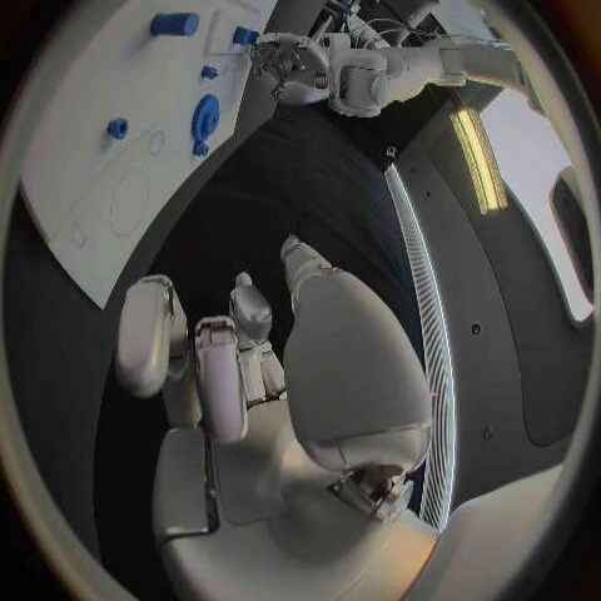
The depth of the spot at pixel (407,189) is 2.1 m.
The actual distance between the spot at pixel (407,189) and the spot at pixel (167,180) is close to 3.0 m.
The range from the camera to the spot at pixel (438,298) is 1.4 m.
